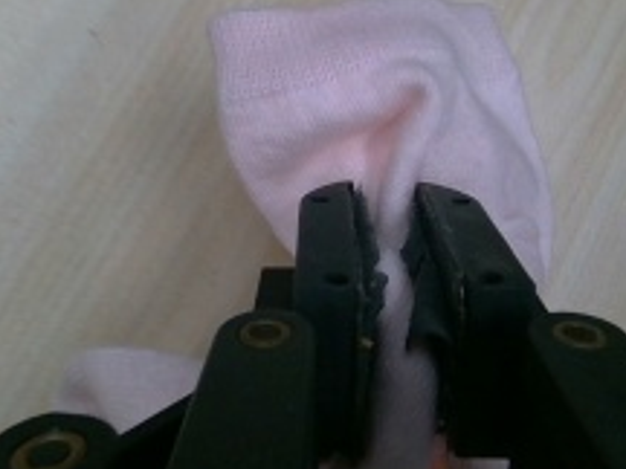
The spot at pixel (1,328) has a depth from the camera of 5.2 inches.
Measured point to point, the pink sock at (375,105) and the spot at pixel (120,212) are 2.4 inches apart.
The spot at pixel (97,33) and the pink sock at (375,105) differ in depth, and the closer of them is the pink sock at (375,105).
